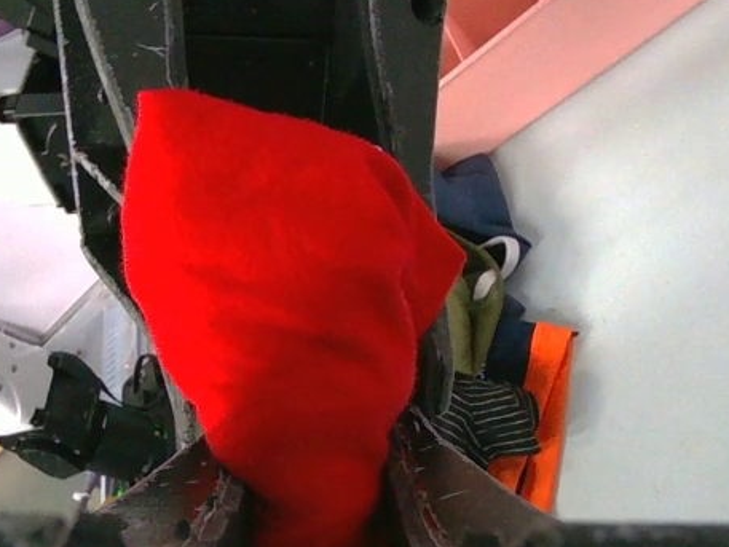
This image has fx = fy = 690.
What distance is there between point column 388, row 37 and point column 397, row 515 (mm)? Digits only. 92
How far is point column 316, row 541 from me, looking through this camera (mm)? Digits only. 95
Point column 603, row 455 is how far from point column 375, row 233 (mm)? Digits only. 305
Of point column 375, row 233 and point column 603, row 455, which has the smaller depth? point column 375, row 233
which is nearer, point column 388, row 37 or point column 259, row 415 point column 259, row 415
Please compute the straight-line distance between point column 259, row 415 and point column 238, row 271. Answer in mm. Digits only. 20
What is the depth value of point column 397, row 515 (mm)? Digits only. 85
